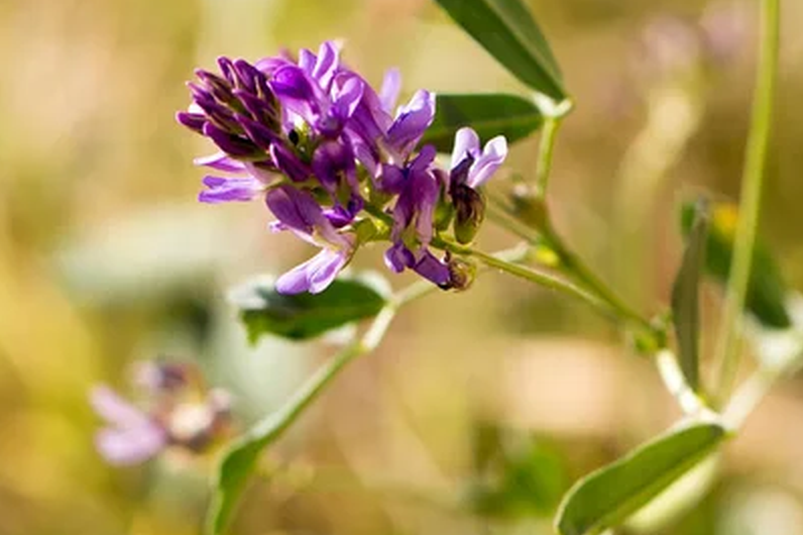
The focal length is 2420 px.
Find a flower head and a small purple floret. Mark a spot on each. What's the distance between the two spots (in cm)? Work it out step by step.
Flower head: at (335, 164), depth: about 19.7 cm
Small purple floret: at (160, 414), depth: about 25.1 cm
Gap in the image plane: about 3.4 cm
Depth gap = 25.1 - 19.7 = 5.4 cm
Total distance = sqrt(gap in the image plane^2 + depth gap^2) = sqrt(3.4^2 + 5.4^2) = 6.4 cm
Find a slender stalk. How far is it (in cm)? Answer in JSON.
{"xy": [753, 152], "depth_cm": 22.6}
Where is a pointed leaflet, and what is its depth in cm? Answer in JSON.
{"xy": [263, 441], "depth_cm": 21.8}
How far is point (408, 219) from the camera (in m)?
0.20
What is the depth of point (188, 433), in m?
0.25
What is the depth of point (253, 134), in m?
0.20
